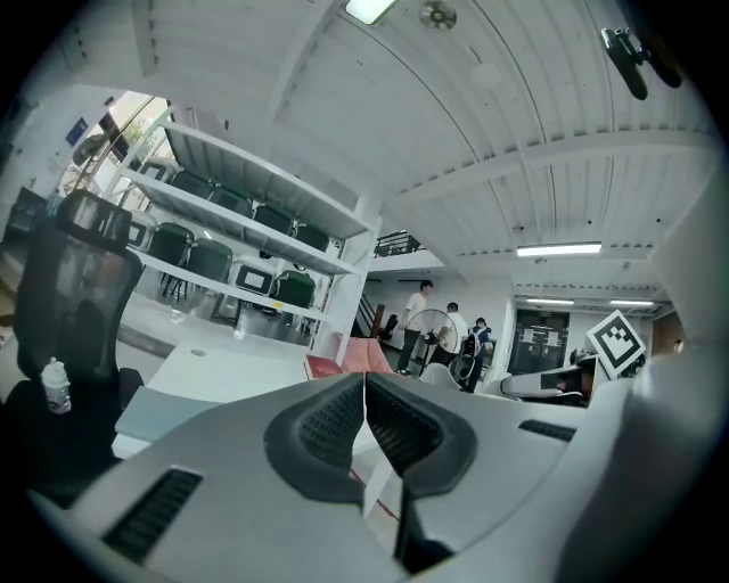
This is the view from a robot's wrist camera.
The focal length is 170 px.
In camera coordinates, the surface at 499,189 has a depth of 171 cm.
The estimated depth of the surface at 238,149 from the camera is 83 cm.
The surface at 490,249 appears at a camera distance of 317 cm.
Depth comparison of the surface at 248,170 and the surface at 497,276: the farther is the surface at 497,276.
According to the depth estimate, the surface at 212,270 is 94 cm from the camera.
